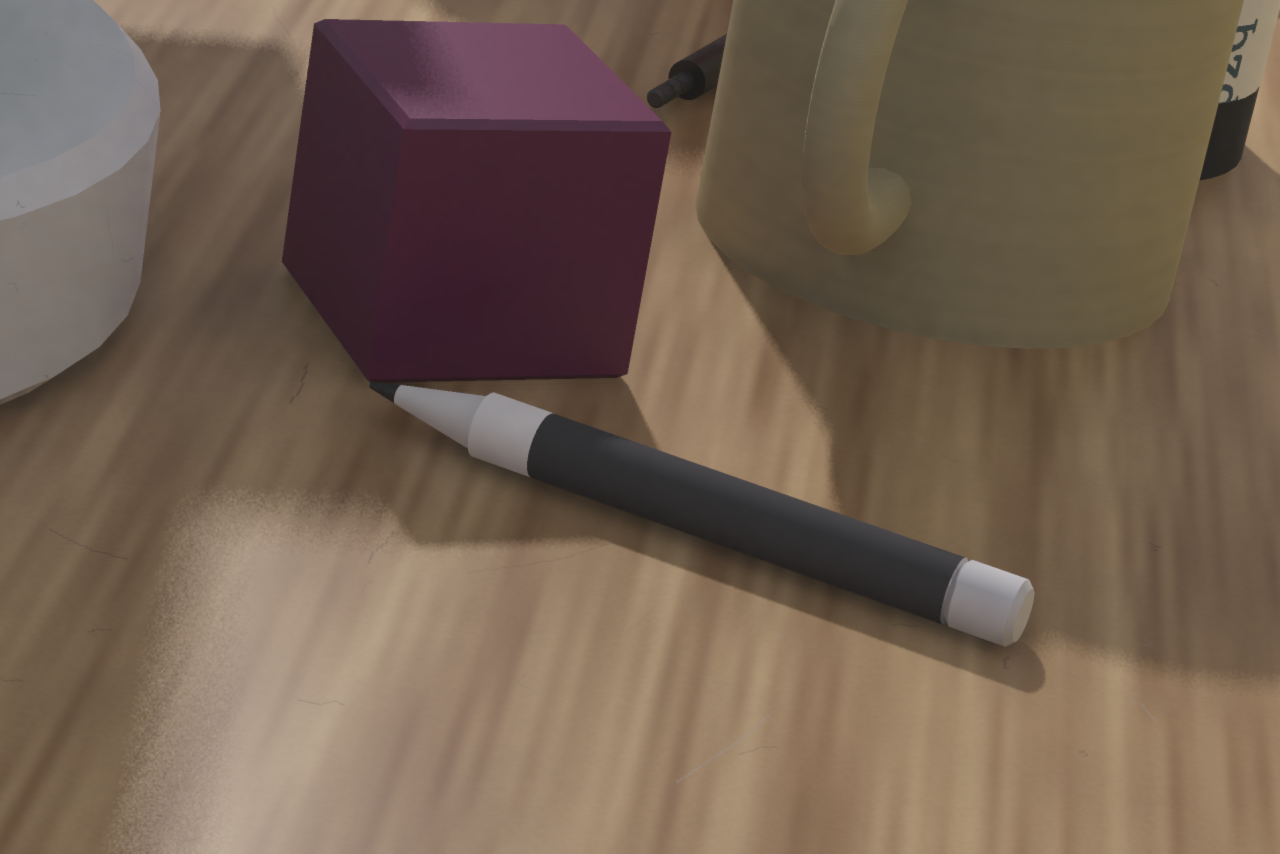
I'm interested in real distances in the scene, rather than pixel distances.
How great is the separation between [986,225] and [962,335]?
19 millimetres

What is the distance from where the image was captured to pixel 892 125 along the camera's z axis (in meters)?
0.56

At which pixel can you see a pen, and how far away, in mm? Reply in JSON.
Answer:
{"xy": [728, 511], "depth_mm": 492}

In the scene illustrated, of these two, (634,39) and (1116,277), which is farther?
(634,39)

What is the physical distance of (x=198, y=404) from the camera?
1.676ft

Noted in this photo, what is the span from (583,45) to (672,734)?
0.14m

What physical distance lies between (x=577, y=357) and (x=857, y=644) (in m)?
0.08

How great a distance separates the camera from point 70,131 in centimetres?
50.0

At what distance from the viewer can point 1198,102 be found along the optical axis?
22.75 inches

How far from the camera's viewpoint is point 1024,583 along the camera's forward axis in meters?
0.48

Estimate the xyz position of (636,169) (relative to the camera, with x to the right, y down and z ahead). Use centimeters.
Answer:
(-0.1, -3.7, 52.6)

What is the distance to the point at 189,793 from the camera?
0.42m

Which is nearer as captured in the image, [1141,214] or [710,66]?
[1141,214]

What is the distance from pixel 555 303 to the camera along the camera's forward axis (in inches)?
20.91

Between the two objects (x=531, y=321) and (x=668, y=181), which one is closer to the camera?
(x=531, y=321)

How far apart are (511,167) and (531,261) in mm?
16

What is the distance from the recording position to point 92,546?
1.536 ft

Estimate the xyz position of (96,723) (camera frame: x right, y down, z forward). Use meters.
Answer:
(-0.064, 0.035, 0.429)
